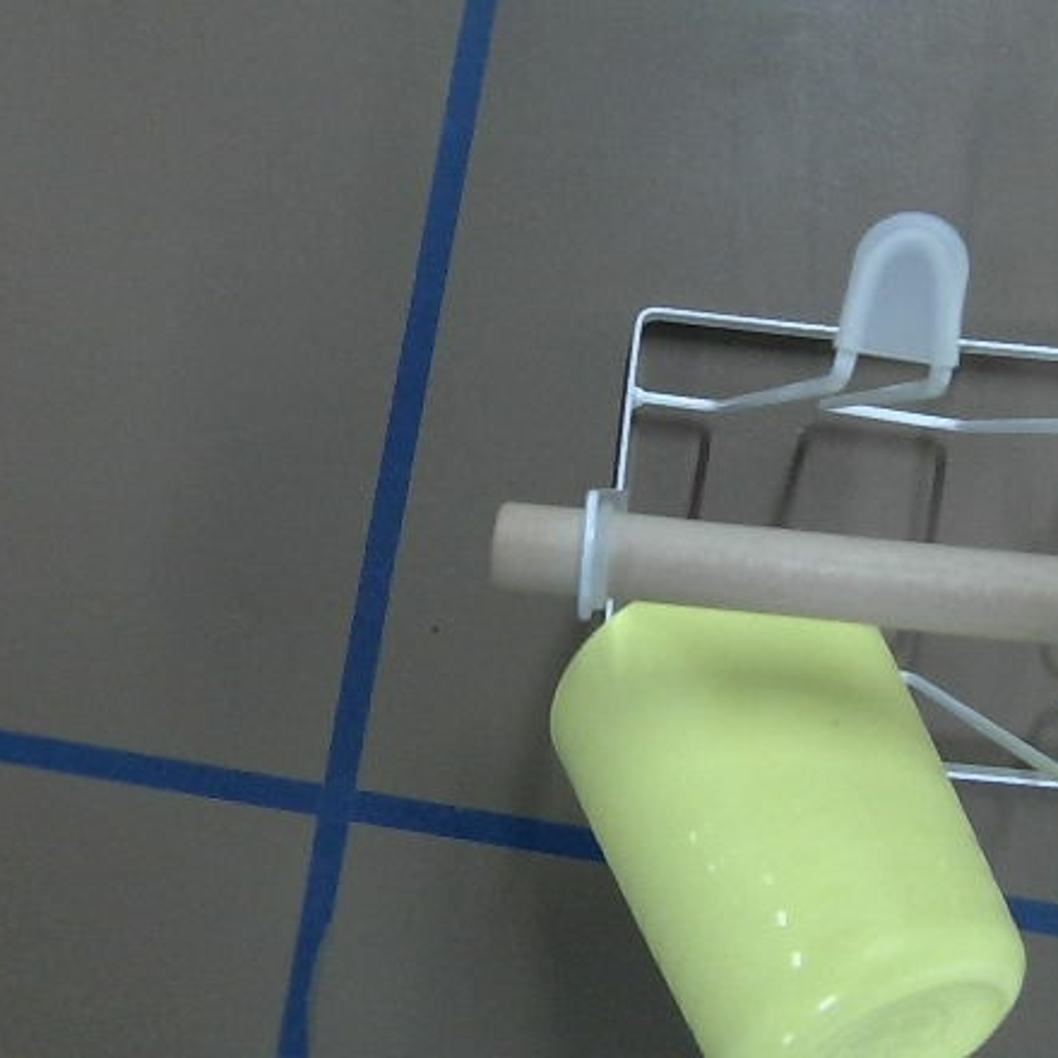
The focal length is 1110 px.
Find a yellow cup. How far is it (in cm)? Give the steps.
Pixel: (749, 756)
Opposite edges: (630, 908), (939, 764)
Span in pixels = √((939 - 630)² + (908 - 764)²) = 341 px
Physical span ≈ 6.4 cm
Distance = focal length × physical span / span in pixels = 1110 × 6.4 / 341 = 20.8 cm
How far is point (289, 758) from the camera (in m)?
0.340
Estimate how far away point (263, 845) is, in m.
0.339
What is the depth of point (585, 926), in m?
0.339
